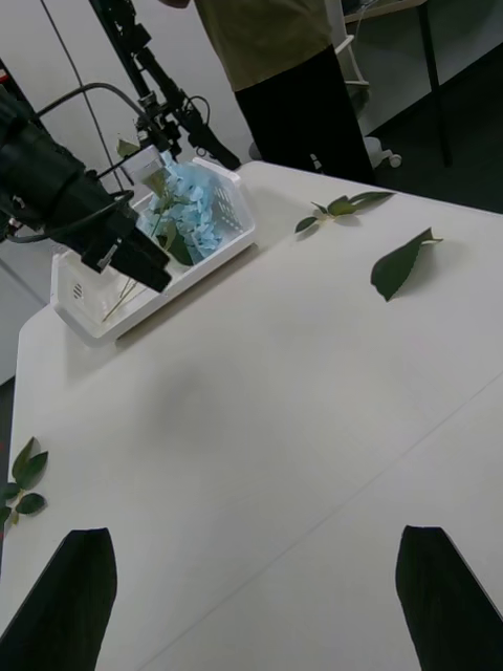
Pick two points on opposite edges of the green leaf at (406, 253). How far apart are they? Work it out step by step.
Actual span ~ 9.1 cm
Edges: (376, 289), (428, 228)
Span in the image = sqrt((428 - 376)**2 + (289 - 228)**2) = 80 px
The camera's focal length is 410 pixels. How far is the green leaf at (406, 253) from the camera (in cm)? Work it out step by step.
Distance from the camera = focal length * actual span / span in the image = 410 * 9.1 / 80 = 46.6 cm
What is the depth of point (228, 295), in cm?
65.3
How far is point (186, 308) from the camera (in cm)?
68.7
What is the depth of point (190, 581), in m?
0.356
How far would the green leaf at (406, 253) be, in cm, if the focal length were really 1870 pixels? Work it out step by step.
Distance from the camera = focal length * actual span / span in the image = 1870 * 9.1 / 80 = 212.7 cm
